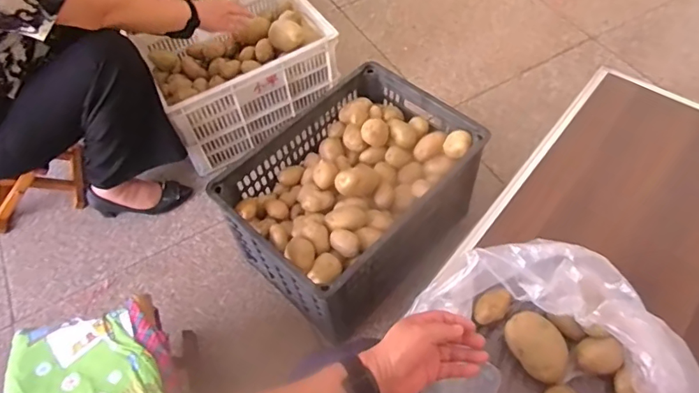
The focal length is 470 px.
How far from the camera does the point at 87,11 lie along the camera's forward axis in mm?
907

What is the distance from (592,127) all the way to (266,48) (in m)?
0.815

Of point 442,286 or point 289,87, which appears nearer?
point 442,286

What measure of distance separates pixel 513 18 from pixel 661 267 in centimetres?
105.4

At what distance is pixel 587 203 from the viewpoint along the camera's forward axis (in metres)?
0.871

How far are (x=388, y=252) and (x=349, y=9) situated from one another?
1036 millimetres

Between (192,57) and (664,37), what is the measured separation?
1.454 meters

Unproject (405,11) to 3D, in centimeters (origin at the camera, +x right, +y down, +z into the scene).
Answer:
(19.3, -64.0, 163.0)

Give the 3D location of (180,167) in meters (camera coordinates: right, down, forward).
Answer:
(-0.447, -0.077, 1.250)

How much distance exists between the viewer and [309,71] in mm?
1228

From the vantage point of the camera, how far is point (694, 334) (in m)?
0.730

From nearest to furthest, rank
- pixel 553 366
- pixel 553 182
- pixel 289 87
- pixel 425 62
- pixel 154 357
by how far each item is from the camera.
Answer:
pixel 553 366, pixel 154 357, pixel 553 182, pixel 289 87, pixel 425 62

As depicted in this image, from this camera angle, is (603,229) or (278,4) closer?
(603,229)

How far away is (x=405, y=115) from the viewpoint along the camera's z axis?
1082mm

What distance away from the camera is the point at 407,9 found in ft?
5.364

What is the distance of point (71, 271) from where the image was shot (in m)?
1.152

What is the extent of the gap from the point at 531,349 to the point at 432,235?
1.258ft

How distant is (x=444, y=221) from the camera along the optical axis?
40.73 inches

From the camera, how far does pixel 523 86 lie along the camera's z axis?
140.0 cm

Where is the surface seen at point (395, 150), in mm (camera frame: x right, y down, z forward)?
(100, -102, 1039)

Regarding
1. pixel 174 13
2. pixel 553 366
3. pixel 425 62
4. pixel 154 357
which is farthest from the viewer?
pixel 425 62

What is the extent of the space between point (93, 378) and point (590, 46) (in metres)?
1.559

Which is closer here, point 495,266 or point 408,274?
point 495,266
